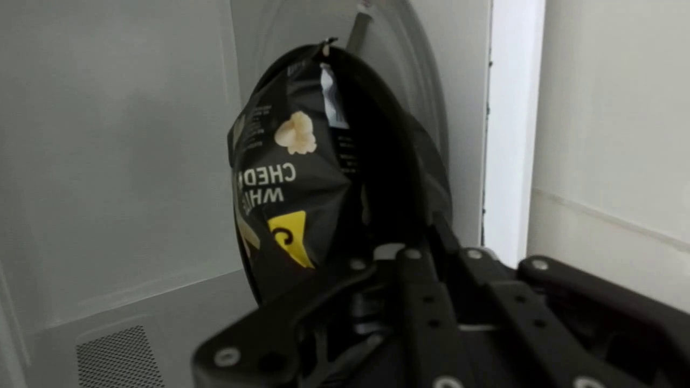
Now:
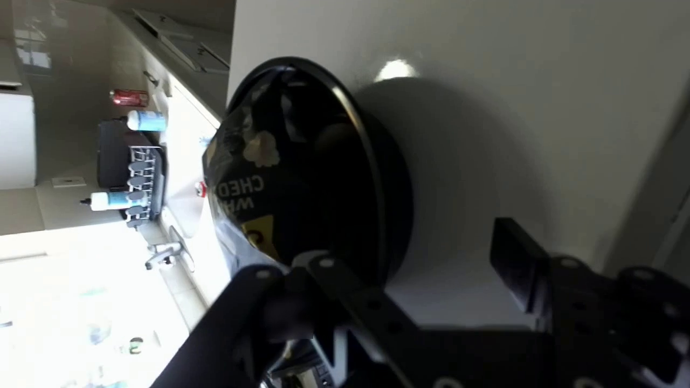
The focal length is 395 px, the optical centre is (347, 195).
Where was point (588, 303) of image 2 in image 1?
on the gripper
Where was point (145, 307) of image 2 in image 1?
out of view
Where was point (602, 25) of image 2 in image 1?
out of view
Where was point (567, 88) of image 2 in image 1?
out of view
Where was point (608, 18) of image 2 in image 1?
out of view
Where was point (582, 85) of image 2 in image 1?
out of view
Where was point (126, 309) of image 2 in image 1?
out of view
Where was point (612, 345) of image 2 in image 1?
on the gripper
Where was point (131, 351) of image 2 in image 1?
out of view
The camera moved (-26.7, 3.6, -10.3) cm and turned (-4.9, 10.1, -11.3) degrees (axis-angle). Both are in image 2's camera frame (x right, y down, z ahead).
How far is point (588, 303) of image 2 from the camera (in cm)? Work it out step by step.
In image 1: it moves with the camera, so can't triangulate
Depth ≈ 9.6 cm
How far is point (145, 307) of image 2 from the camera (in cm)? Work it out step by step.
In image 1: out of view, so can't triangulate
Depth ≈ 147.5 cm
